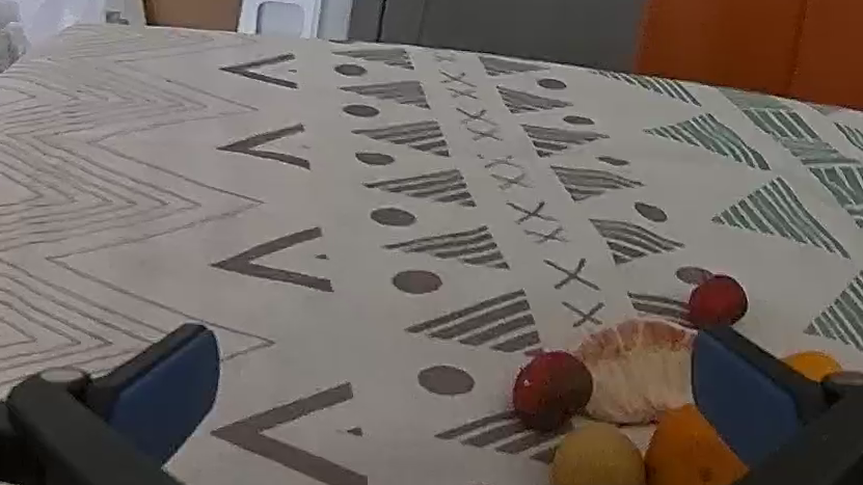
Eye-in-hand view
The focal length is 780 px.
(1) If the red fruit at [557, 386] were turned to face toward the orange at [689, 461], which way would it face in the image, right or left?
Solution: Right.
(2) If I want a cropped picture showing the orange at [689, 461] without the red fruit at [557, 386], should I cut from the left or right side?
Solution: Left.
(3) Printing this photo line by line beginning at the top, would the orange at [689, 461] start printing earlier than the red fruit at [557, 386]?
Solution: No.
